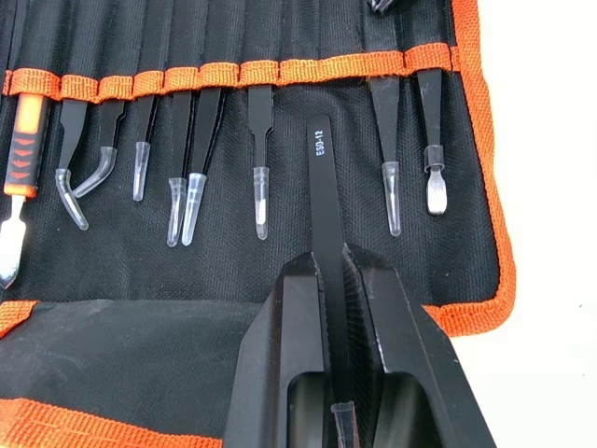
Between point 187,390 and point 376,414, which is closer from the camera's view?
point 376,414

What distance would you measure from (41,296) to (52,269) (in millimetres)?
11

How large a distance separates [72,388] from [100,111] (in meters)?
0.110

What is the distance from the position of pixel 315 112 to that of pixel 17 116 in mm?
122

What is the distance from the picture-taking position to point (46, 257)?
143 millimetres

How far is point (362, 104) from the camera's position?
0.143 m

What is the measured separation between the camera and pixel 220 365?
110mm

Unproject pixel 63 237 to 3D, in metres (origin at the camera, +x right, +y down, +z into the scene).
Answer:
(-0.094, 0.006, 0.144)

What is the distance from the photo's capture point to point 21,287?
140 mm

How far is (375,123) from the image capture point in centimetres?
14.0

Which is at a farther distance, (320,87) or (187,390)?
(320,87)

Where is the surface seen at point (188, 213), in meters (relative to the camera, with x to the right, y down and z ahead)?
(-0.042, -0.004, 0.138)

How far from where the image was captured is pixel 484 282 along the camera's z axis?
11.6 cm

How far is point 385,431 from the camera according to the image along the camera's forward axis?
63 millimetres

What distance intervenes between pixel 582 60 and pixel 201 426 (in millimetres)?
180

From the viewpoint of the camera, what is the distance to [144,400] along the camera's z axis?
0.107 m

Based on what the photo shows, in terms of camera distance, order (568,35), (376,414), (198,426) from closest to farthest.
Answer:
(376,414) → (198,426) → (568,35)

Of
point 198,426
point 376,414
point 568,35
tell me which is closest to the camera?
point 376,414

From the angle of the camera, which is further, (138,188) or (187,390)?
(138,188)

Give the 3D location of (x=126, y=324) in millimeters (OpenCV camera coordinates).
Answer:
(-57, 33, 119)

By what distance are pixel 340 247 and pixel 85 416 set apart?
0.288ft

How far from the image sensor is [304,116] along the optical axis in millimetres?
144

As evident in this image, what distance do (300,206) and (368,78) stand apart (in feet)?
0.188
